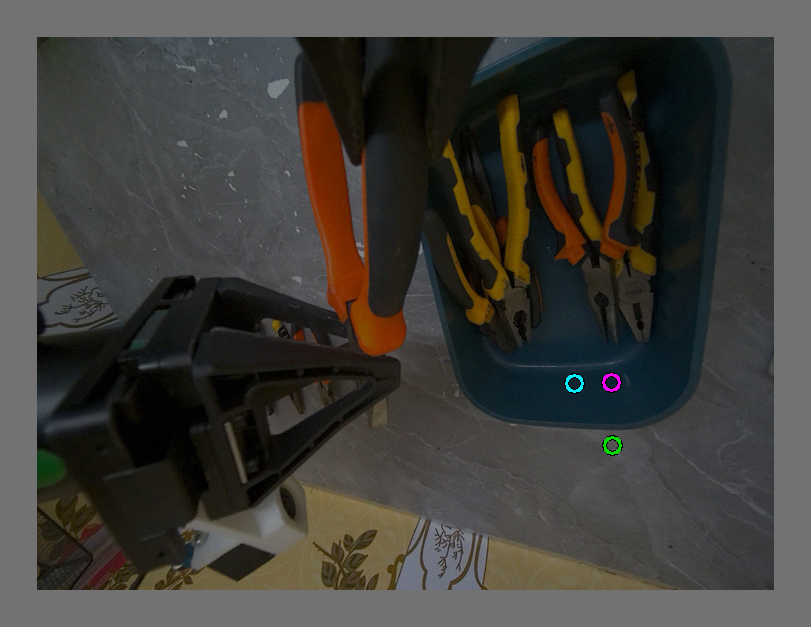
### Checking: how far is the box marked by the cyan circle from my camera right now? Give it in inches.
approximately 11 in

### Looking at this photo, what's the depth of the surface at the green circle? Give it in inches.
approximately 12 in

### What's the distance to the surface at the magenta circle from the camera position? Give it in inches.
approximately 10 in

